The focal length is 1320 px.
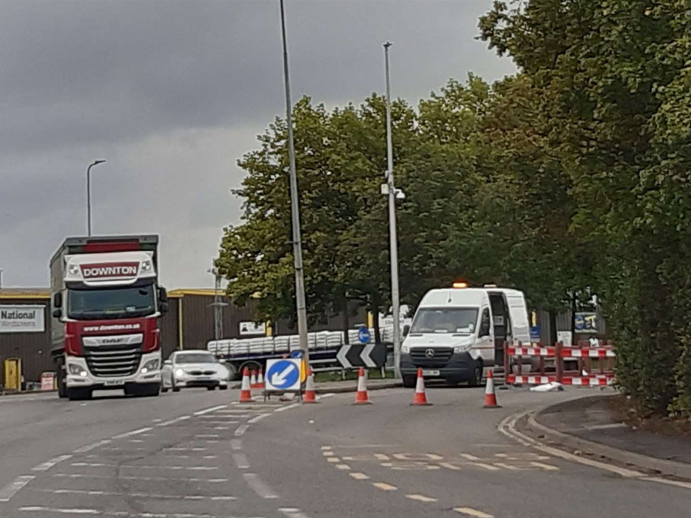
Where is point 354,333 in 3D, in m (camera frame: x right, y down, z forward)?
(0.41, 3.45, 61.65)

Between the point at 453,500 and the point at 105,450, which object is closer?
the point at 453,500

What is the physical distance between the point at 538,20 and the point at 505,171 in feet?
38.9

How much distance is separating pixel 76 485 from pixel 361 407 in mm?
13644

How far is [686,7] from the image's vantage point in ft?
47.7

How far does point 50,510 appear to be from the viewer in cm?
1189

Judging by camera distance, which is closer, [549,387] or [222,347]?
[549,387]

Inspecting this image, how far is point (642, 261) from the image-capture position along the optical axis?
20388 millimetres

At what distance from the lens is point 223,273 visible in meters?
53.7

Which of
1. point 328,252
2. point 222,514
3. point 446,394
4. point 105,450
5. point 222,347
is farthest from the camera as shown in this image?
point 222,347

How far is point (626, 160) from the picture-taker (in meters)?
17.8

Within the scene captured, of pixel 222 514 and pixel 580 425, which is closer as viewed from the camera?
pixel 222 514

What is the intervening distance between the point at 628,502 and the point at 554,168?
14518mm

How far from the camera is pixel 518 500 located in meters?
12.1

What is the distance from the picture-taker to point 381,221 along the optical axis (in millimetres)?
47710

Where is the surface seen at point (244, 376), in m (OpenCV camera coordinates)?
(-2.33, 2.71, 30.41)

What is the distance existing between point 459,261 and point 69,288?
16.9 metres

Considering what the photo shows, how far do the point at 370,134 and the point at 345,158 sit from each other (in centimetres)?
218

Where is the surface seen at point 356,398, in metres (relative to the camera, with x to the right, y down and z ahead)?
(0.24, 3.07, 29.11)

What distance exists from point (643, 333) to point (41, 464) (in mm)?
9569

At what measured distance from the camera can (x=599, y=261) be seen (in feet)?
98.2

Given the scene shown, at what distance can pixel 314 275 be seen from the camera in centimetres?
5045

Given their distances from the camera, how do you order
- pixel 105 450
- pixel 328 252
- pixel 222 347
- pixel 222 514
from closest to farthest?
pixel 222 514
pixel 105 450
pixel 328 252
pixel 222 347
